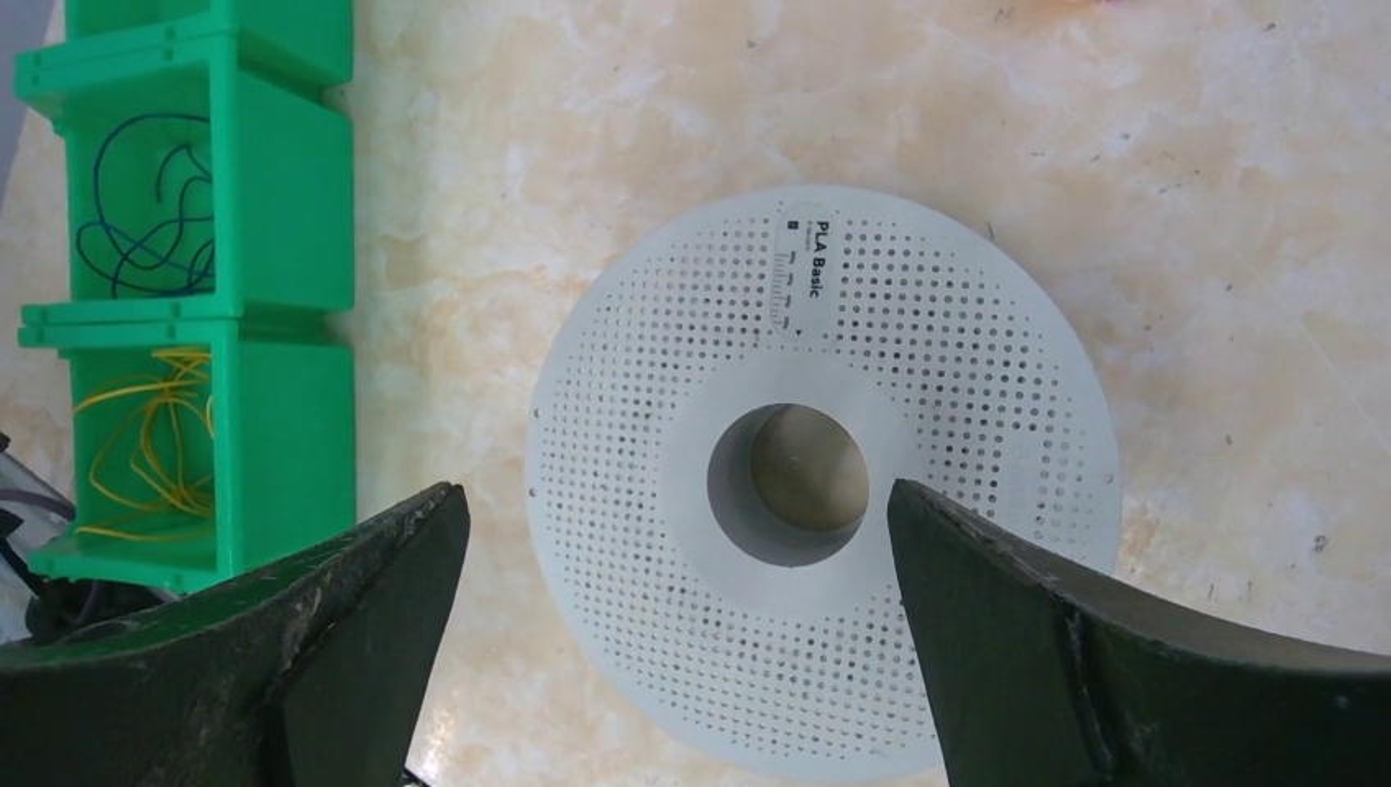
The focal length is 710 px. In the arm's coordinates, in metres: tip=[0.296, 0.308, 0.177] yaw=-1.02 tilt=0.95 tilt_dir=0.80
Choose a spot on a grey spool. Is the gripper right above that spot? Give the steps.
Grey spool: at (814, 295)
Going straight down, the gripper lands at: (806, 463)
Gap right in the picture ≈ 0.014 m
Gap up in the picture ≈ 0.058 m
Picture right, in the arm's axes = (cos(yaw), sin(yaw)) = (cos(-1.02), sin(-1.02)) = (0.523, -0.852)
Picture up, in the arm's axes = (-sin(yaw), cos(yaw)) = (0.852, 0.523)
Move = gap right × picture right + gap up × picture up = 0.014 × (0.523, -0.852) + 0.058 × (0.852, 0.523) = (0.057, 0.018) m
Target = tip + move = (0.296, 0.308) + (0.057, 0.018) = (0.353, 0.326) m
Distance to move = √(0.057² + 0.018²) = 0.060 m
Lined up (within 0.02 m)? 0.060 ≥ 0.02, so no
